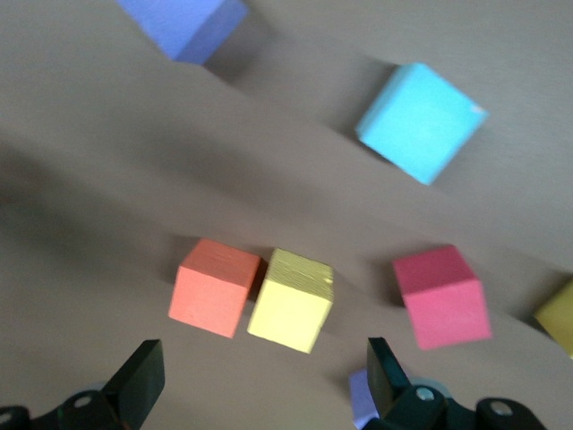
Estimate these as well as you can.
Seen from the wrist camera, is moving the pink block seen at (442, 290) toward the purple block seen at (188, 29) a move to the right or to the left? -> left
Pretend the robot grabs the pink block seen at (442, 290) and brings it to the yellow block seen at (295, 299). Does the gripper carry it left or right in the frame? -> left
width of the yellow block seen at (295, 299) more than 10 cm? -> no
Horizontal direction for moving the pink block seen at (442, 290) to the orange block seen at (216, 275)? (left/right) -> left
Does the yellow block seen at (295, 299) need to move down or up in the image so that it reaches the purple block seen at (188, 29)? -> up
